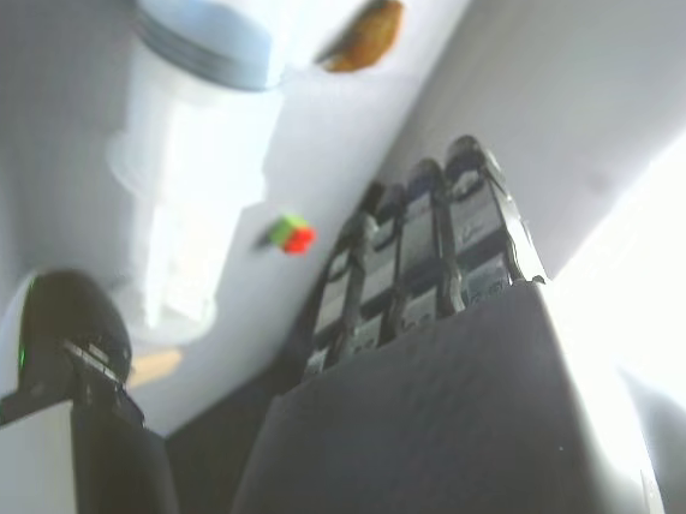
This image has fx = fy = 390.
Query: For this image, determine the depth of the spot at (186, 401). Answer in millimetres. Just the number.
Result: 607
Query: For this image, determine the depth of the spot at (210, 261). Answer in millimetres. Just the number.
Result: 267
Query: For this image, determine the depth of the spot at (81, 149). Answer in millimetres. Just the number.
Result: 214
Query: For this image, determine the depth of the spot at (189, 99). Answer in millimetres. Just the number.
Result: 178
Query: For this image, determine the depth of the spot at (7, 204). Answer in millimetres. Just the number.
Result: 204
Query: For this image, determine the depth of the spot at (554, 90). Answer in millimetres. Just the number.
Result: 514
